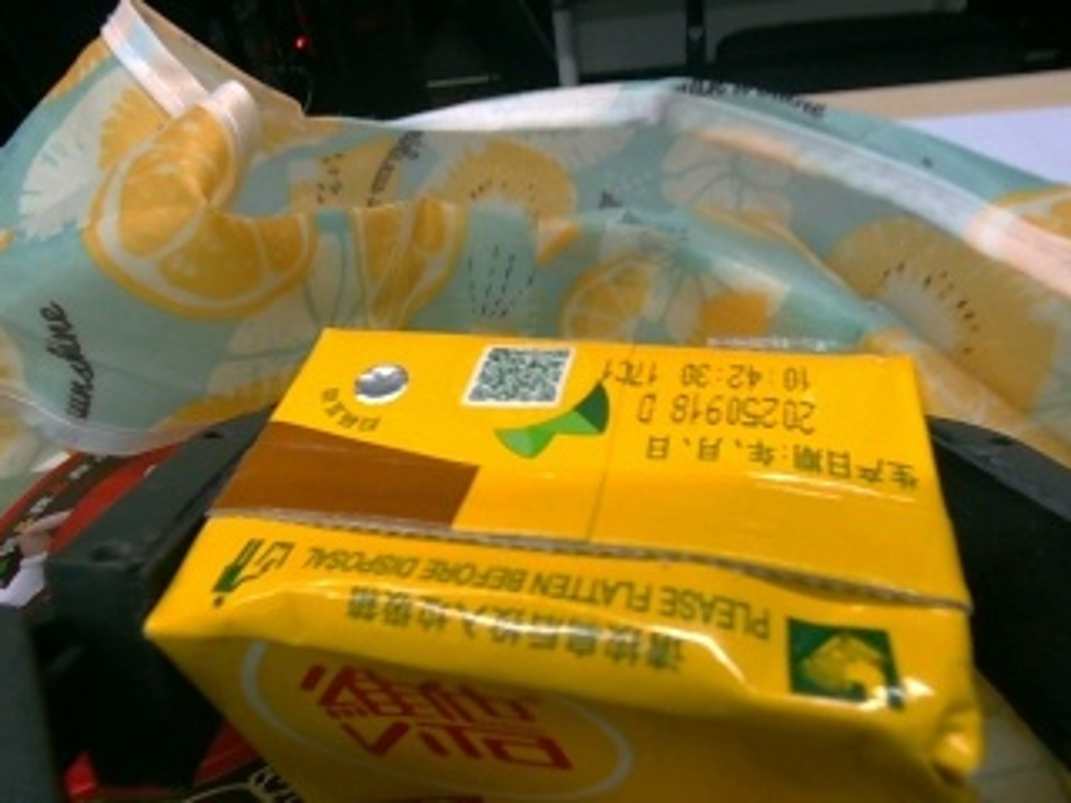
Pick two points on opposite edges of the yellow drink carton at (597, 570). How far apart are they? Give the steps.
Real span ≈ 5.5 cm
Endpoints: (192, 551), (964, 589)
Span in the image = sqrt((964 - 192)^2 + (589 - 551)^2) = 773 px
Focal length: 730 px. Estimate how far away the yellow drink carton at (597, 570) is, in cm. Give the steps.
Depth = focal length * real span / span in the image = 730 * 5.5 / 773 = 5.2 cm
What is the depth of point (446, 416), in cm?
6.3
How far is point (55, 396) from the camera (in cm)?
10.1
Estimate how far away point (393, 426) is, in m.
0.063
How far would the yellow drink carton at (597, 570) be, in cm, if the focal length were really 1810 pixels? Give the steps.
Depth = focal length * real span / span in the image = 1810 * 5.5 / 773 = 12.9 cm
